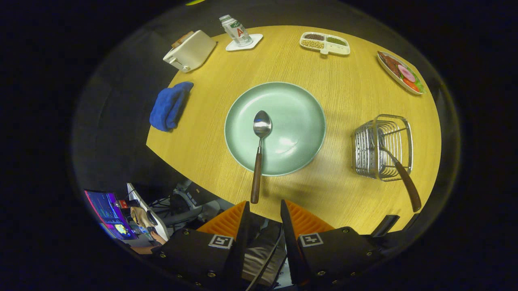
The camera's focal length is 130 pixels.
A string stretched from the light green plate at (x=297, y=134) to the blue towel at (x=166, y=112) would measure 39.3 cm.
